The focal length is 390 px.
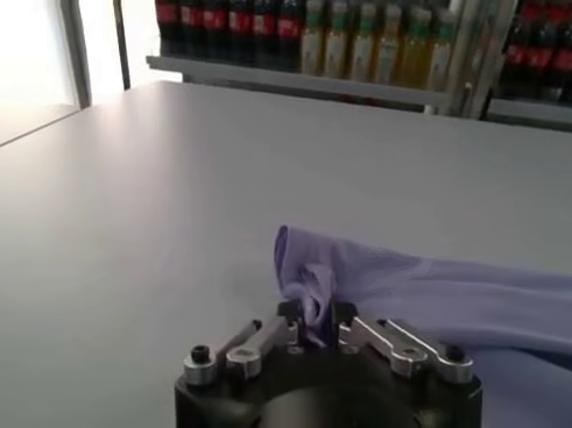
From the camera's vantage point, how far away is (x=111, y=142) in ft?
1.26

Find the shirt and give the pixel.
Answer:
(478, 314)

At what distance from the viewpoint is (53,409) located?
0.551 feet

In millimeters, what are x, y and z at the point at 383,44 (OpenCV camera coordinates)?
(269, -464, 1055)

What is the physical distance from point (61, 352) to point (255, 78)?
1.06m

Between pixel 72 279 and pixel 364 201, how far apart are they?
0.22 metres

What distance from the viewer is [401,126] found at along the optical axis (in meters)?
0.48

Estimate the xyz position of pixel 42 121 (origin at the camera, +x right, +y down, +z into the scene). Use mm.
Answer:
(-257, -98, 408)

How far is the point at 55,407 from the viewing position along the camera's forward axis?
0.553 ft

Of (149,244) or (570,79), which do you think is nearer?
(149,244)

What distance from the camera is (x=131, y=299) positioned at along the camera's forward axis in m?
0.22

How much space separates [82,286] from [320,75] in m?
1.02

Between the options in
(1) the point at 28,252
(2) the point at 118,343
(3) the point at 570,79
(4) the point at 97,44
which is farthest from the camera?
(4) the point at 97,44

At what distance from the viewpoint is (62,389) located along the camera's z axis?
17.6 cm

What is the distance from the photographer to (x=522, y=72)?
3.298 ft

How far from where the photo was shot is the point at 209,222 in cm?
28.7

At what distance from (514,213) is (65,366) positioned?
34.6 centimetres

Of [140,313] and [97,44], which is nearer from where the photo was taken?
[140,313]
